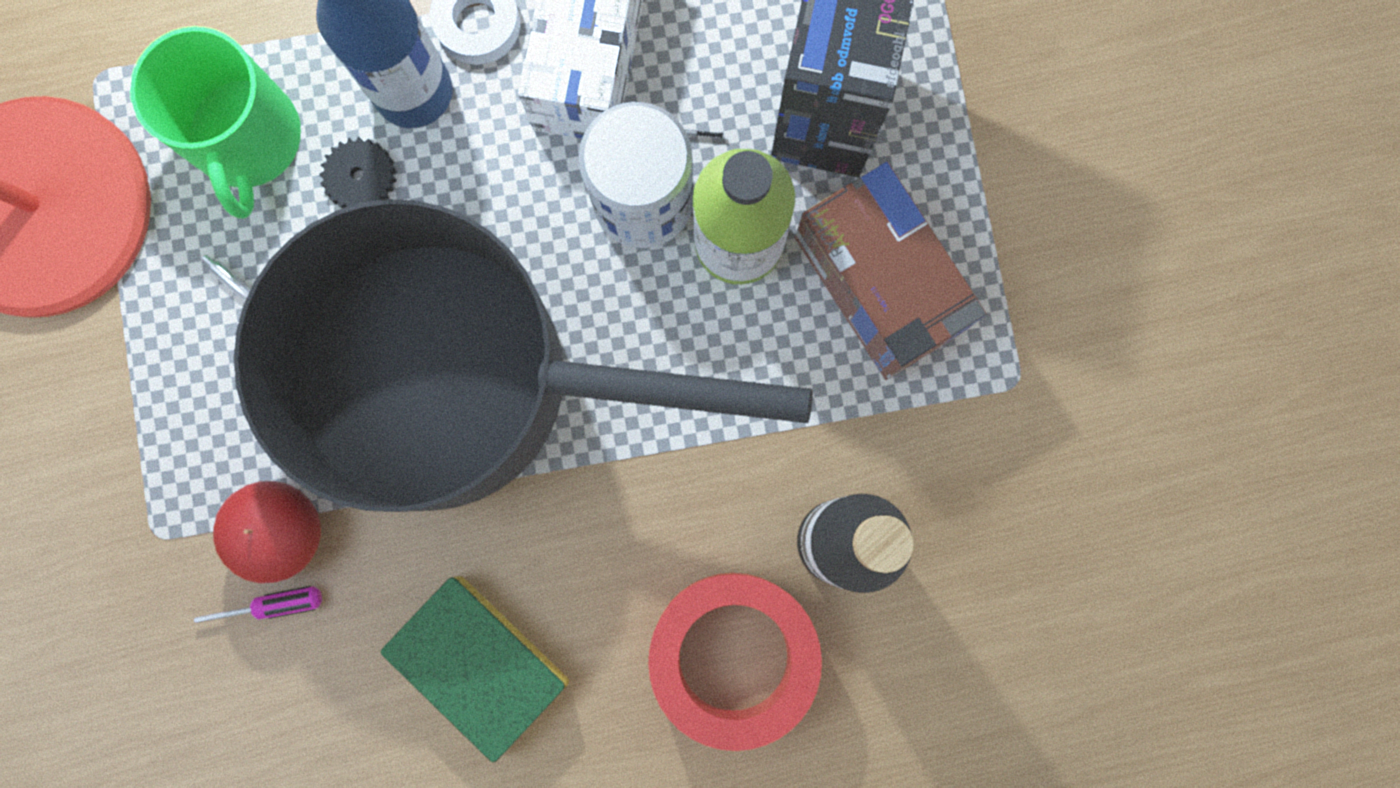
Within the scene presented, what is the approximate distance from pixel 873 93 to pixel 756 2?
0.22 metres

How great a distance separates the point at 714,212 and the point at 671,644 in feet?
0.94

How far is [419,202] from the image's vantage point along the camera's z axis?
2.682ft

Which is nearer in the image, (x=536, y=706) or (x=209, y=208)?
(x=536, y=706)

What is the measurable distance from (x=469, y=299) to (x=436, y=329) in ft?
0.10

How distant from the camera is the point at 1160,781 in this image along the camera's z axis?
0.89m

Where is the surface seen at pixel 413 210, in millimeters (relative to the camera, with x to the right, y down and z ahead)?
(-187, -119, 831)

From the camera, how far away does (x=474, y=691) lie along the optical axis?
86.4 cm

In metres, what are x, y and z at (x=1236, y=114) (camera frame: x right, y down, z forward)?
(0.396, -0.207, 0.943)

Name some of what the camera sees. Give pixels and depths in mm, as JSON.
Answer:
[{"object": "bottle", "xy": [742, 215], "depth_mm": 786}, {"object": "mug", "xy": [206, 102], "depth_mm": 940}]

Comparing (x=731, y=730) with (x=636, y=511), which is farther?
(x=636, y=511)

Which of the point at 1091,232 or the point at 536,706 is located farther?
the point at 1091,232

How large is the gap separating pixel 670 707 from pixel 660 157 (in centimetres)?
36.2

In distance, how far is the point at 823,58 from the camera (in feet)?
2.53

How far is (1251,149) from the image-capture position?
940mm

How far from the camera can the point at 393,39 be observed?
2.626ft

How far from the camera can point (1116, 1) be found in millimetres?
952

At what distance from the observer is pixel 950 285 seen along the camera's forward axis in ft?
2.79
